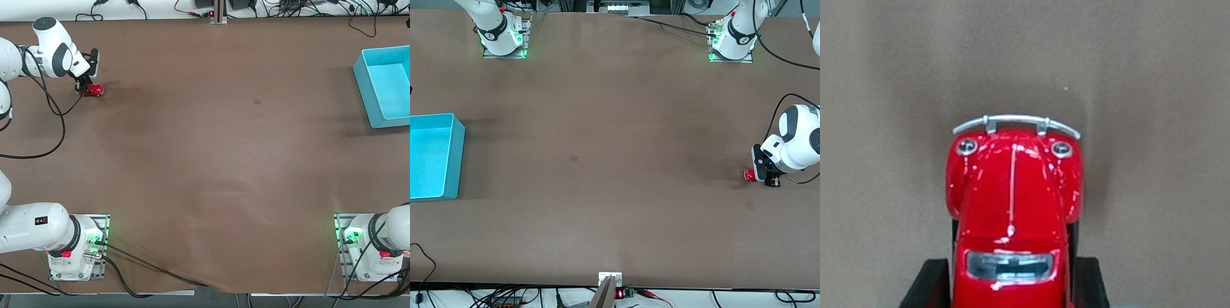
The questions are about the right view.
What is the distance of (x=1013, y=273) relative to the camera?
14.7cm

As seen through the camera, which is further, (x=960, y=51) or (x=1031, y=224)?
(x=960, y=51)

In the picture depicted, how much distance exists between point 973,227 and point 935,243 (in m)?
0.043

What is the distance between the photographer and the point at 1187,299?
191mm

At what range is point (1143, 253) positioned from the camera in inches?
7.35

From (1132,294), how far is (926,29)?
125 millimetres

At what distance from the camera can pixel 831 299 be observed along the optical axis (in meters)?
0.194

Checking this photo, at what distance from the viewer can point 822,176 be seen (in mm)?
182

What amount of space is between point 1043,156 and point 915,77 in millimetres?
55

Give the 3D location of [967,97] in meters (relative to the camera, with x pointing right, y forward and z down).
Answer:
(-0.020, 0.174, -0.020)

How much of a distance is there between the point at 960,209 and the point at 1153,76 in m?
0.081

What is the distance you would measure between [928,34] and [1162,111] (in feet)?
0.287

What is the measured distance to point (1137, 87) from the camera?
0.172 meters

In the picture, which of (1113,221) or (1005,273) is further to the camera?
(1113,221)

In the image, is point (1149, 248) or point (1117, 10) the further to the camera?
point (1149, 248)

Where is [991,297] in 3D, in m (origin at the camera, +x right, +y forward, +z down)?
(-0.009, 0.146, 0.041)

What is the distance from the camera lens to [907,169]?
0.593 ft

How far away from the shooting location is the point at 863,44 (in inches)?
6.70

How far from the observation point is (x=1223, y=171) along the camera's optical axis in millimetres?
178

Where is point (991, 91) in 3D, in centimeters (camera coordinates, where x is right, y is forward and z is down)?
(-1.2, 17.3, -2.3)
